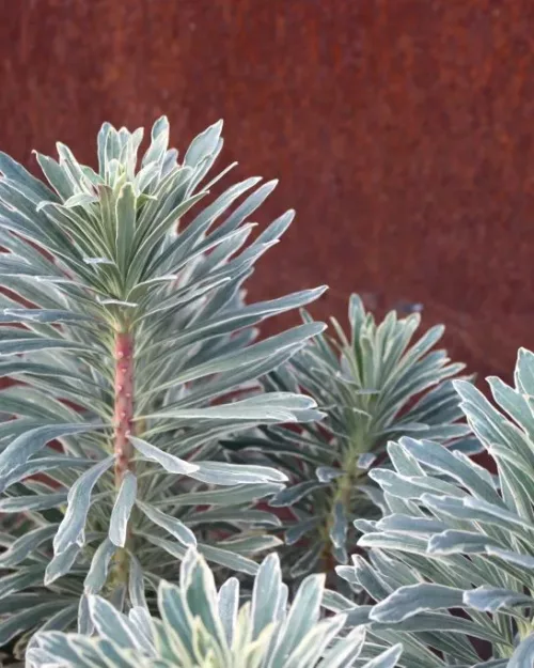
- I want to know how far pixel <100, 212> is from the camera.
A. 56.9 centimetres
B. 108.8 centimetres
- A. 56.9 centimetres
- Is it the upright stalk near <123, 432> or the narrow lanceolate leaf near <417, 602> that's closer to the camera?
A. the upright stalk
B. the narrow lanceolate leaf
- B. the narrow lanceolate leaf
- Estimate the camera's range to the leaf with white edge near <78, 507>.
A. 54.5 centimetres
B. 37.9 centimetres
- A. 54.5 centimetres
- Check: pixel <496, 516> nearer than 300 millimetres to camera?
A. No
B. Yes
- A. No
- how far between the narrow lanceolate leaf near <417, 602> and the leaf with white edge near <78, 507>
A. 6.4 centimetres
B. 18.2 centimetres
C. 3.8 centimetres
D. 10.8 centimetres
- B. 18.2 centimetres
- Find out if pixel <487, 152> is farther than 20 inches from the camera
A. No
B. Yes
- B. Yes
